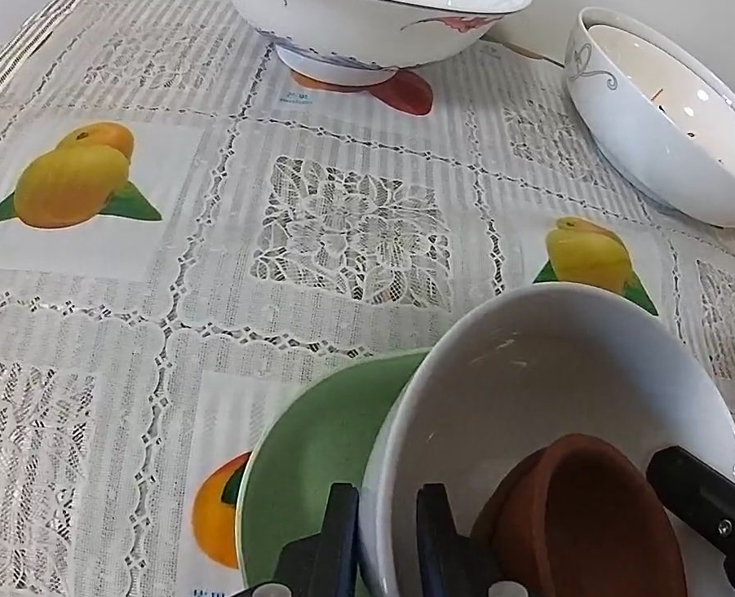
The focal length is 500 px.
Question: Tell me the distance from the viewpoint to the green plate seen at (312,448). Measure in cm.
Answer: About 13.2 cm.

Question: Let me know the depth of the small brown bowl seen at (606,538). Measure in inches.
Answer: About 4.4 in.

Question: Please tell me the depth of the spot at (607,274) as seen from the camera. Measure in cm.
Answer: About 23.1 cm.

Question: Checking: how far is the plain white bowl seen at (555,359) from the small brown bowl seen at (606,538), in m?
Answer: About 0.052 m.

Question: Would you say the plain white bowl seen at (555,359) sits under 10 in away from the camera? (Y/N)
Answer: Y.

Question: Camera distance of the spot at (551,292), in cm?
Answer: About 12.0 cm.

